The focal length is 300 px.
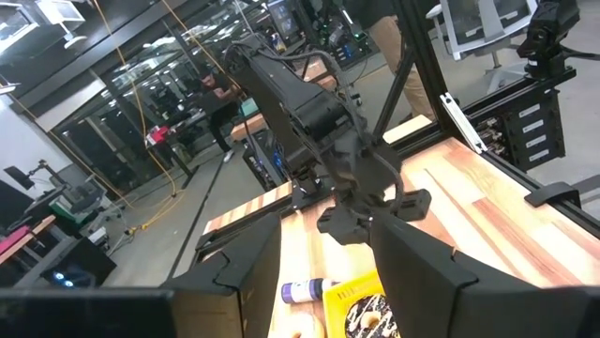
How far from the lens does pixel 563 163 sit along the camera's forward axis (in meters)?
1.572

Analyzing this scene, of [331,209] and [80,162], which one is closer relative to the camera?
[331,209]

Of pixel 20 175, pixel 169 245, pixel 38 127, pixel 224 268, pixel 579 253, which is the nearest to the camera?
pixel 224 268

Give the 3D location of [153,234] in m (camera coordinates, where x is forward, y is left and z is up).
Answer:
(3.643, 1.795, -0.751)

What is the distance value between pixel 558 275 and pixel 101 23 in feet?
17.057

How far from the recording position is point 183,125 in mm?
4531

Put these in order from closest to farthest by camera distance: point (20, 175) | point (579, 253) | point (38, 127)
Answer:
point (579, 253), point (20, 175), point (38, 127)

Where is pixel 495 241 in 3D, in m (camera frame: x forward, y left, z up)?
(0.447, -0.287, -0.104)

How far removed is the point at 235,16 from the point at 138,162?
2669 mm

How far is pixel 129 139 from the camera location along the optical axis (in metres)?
4.598

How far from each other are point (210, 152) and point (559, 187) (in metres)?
4.793

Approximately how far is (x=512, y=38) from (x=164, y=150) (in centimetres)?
443.9

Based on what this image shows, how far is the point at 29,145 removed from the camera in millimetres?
4094

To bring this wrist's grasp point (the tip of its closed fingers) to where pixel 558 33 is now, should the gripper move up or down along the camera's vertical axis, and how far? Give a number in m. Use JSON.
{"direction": "up", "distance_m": 0.305}

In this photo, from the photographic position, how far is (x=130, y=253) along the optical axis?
11.452 feet

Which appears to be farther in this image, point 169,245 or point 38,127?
point 38,127

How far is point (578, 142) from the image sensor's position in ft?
5.391

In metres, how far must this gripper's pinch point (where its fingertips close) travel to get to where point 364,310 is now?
0.338

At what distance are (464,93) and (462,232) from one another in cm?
229.3

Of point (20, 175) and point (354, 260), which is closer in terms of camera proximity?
point (354, 260)

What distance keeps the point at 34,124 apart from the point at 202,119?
240.0cm

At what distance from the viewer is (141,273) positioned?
2.916 meters

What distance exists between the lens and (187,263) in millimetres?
2636

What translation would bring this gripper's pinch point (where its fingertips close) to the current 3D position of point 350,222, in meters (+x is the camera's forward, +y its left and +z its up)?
(0.319, -0.058, -0.051)

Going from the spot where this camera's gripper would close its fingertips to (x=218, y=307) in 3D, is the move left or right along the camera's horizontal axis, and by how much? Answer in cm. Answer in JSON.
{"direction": "left", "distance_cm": 2.3}

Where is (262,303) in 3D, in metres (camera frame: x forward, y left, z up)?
(0.075, 0.010, -0.033)

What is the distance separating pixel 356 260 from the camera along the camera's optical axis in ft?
1.825
